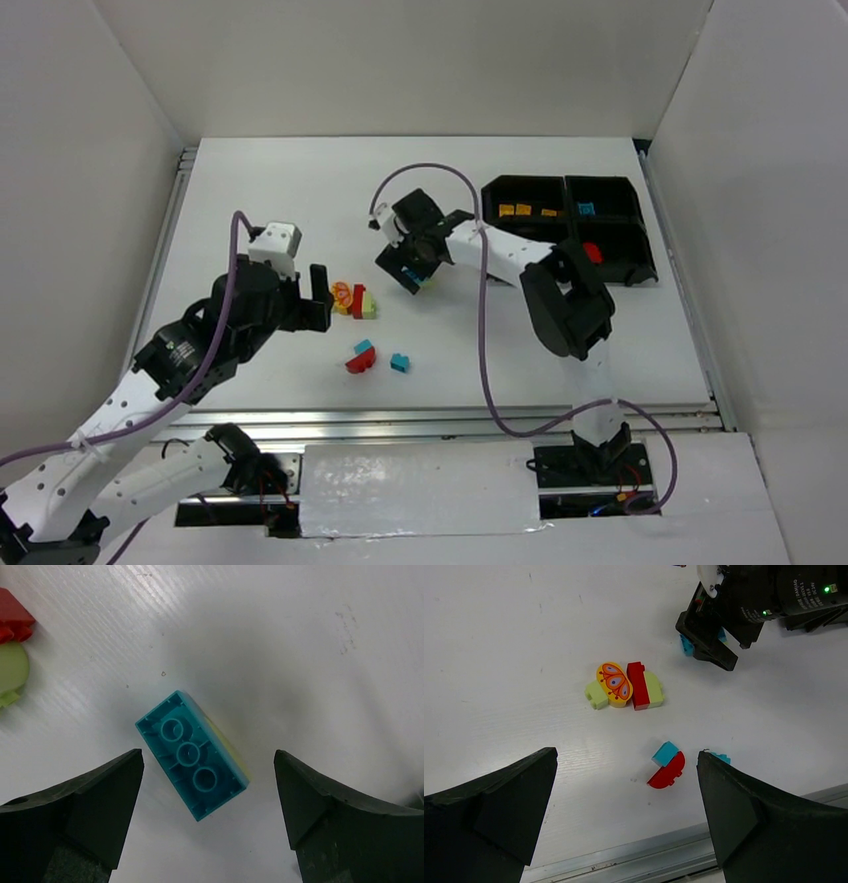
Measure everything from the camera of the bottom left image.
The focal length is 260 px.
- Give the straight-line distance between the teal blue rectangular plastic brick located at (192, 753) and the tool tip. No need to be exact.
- 0.01 meters
